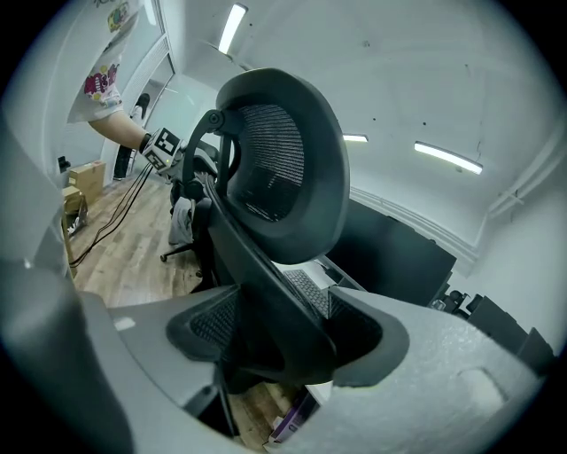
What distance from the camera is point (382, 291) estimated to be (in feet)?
1.363

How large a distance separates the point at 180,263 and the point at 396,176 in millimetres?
3813

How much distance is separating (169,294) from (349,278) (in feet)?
3.974

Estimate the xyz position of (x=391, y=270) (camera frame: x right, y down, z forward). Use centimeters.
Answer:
(40.6, 18.1, 41.4)

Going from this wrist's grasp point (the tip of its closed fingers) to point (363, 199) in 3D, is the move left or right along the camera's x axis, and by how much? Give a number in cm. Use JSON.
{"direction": "right", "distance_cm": 189.5}

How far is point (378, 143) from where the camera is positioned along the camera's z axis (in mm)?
2328

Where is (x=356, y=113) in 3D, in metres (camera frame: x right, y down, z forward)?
(1.433, -2.168, 2.026)

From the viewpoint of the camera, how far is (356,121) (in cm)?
223.9

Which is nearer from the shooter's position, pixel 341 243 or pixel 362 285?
pixel 362 285

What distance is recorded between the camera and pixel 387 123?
5.844ft

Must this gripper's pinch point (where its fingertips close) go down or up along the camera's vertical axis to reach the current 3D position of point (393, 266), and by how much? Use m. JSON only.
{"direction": "down", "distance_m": 0.114}

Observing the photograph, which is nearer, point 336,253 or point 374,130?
point 336,253

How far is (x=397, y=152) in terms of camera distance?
2136 mm

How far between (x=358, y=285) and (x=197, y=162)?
0.717m

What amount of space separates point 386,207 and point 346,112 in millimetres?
2200

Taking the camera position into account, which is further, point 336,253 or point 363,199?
point 363,199

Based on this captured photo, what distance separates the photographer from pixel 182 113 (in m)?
1.894

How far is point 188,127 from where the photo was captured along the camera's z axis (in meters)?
2.110

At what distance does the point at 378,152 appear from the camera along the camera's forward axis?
2488mm

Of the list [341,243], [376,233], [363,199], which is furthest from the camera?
[363,199]

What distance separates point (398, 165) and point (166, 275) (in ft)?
13.142

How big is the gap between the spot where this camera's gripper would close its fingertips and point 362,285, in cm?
53.3

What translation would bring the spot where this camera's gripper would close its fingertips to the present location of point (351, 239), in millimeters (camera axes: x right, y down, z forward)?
(304, 25, 449)

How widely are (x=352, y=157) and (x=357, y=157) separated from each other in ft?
0.514

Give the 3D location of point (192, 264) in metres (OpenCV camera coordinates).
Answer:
(-0.884, 0.409, 1.117)

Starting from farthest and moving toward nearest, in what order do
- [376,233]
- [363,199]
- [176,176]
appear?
[363,199], [376,233], [176,176]

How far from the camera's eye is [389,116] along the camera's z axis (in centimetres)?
161.6
